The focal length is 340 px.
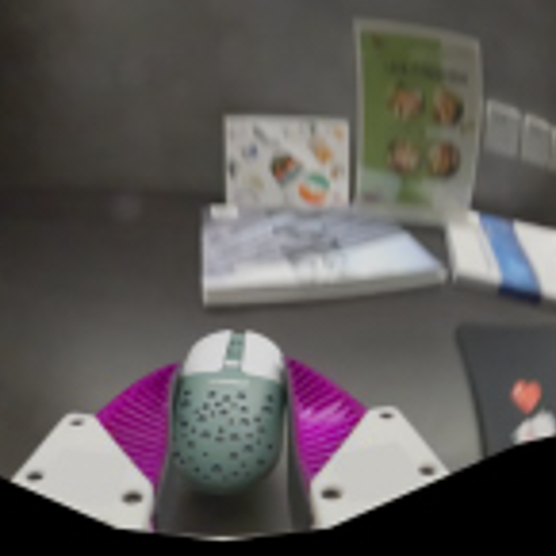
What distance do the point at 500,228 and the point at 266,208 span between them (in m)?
0.428

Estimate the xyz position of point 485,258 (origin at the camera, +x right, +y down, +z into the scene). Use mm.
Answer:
(299, -16, 410)

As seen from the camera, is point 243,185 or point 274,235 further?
point 243,185

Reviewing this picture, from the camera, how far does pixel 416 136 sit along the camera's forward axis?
45.2 cm

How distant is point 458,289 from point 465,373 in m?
0.149

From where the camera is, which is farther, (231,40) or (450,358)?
(231,40)

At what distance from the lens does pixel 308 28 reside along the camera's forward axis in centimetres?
43.7

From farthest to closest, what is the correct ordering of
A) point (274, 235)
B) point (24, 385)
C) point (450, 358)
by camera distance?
point (274, 235) → point (450, 358) → point (24, 385)

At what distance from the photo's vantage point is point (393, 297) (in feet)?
1.235

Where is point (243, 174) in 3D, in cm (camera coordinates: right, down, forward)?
(-5.4, -16.8, 52.7)

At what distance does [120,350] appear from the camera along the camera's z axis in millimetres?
275

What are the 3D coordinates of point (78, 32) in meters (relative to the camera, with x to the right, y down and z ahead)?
(-0.380, -0.484, 0.441)

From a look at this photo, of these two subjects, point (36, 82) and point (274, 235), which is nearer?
point (274, 235)

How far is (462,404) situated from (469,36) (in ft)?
1.883

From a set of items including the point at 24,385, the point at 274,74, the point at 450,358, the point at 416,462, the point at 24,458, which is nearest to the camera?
the point at 416,462

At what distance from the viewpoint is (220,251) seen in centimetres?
41.1

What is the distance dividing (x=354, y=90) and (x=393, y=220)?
0.743 ft

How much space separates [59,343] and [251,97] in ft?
1.564

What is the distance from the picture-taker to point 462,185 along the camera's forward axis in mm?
481

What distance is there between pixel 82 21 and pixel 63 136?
10.33 inches

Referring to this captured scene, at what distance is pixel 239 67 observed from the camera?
0.483 m

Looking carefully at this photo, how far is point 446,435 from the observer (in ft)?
0.728

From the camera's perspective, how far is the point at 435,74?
0.391 m
